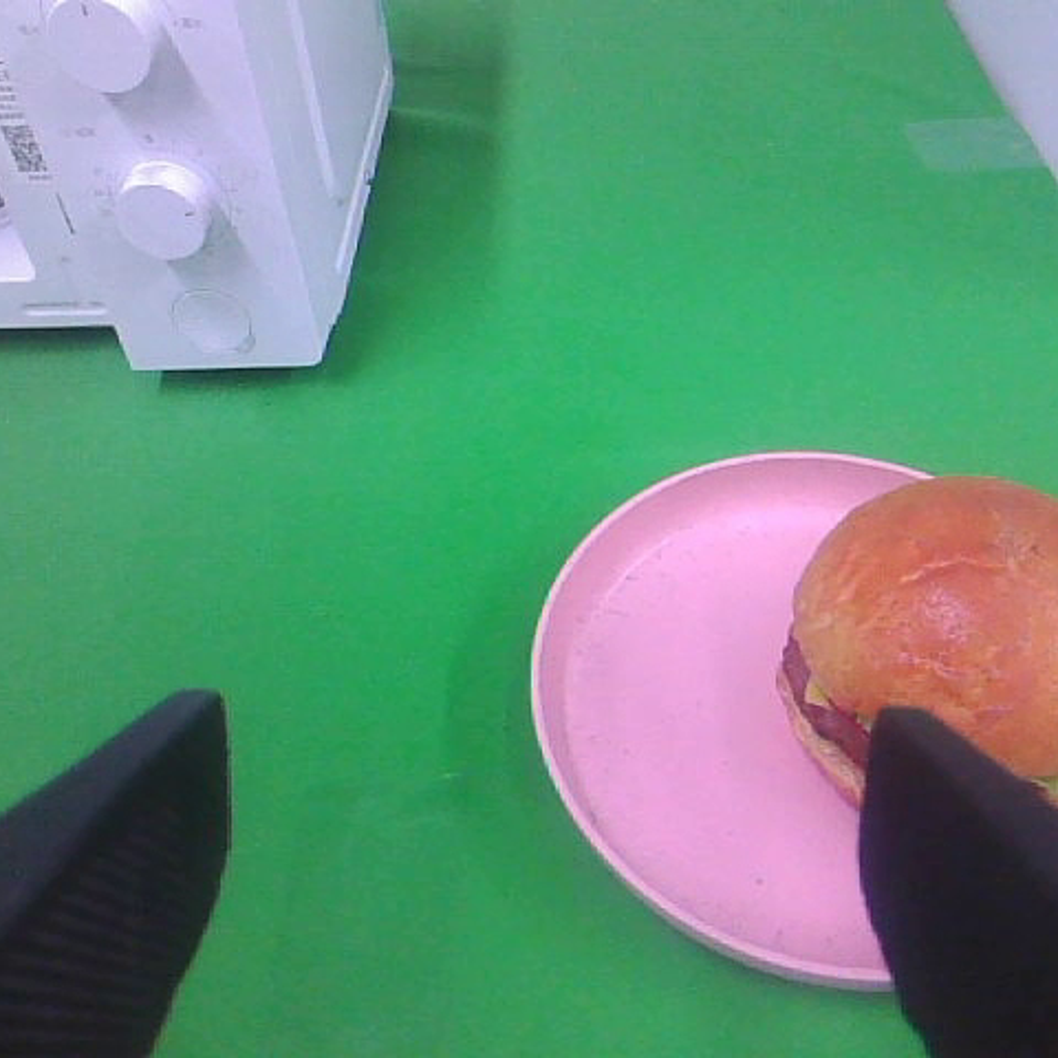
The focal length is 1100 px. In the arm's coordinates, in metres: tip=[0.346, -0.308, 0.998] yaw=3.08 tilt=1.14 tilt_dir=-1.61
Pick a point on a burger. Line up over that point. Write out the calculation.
Burger: pixel (979, 627)
Where the gripper would land: below the image
Gap right in the image ≈ 0.108 m
Gap up in the image ≈ 0.114 m
Image right, in the arm's axes = (cos(yaw), sin(yaw)) = (cos(3.08), sin(3.08)) = (-0.998, 0.062)
Image up, in the arm's axes = (-sin(yaw), cos(yaw)) = (-0.062, -0.998)
Move = gap right · image right + gap up · image up = 0.108 · (-0.998, 0.062) + 0.114 · (-0.062, -0.998) = (-0.115, -0.107) m
Target = tip + move = (0.346, -0.308) + (-0.115, -0.107) = (0.231, -0.415) m
Distance to move = √((-0.115)² + (-0.107)²) = 0.157 m
Lined up to begin with (within 0.02 m)? 0.157 ≥ 0.02, so no
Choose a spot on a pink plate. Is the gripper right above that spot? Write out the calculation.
Pink plate: pixel (677, 704)
Where the gripper would land: below the image
Gap right in the image ≈ 0.038 m
Gap up in the image ≈ 0.159 m
Image right, in the arm's axes = (cos(yaw), sin(yaw)) = (cos(3.08), sin(3.08)) = (-0.998, 0.062)
Image up, in the arm's axes = (-sin(yaw), cos(yaw)) = (-0.062, -0.998)
Move = gap right · image right + gap up · image up = 0.038 · (-0.998, 0.062) + 0.159 · (-0.062, -0.998) = (-0.048, -0.156) m
Target = tip + move = (0.346, -0.308) + (-0.048, -0.156) = (0.298, -0.464) m
Distance to move = √((-0.048)² + (-0.156)²) = 0.163 m
Lined up (within 0.02 m)? 0.163 ≥ 0.02, so no
